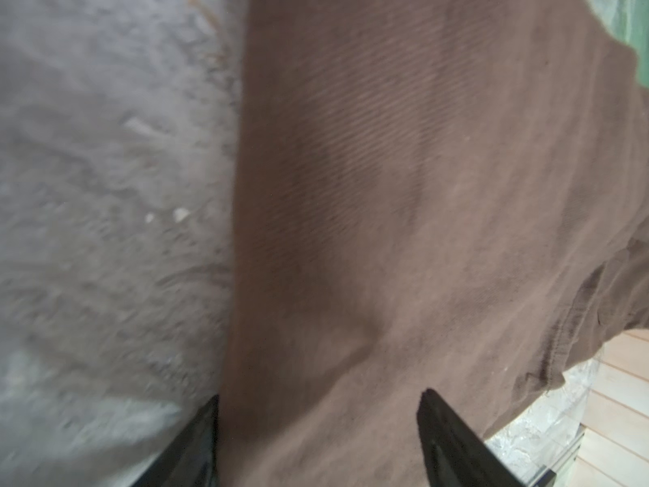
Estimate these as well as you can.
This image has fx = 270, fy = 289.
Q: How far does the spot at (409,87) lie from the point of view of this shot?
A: 65 millimetres
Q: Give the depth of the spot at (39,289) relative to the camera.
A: 63 millimetres
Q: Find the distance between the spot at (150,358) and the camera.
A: 80 millimetres
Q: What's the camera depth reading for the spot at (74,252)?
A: 66 millimetres
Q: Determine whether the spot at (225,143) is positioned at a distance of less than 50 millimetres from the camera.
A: no
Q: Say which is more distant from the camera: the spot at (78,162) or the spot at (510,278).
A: the spot at (510,278)
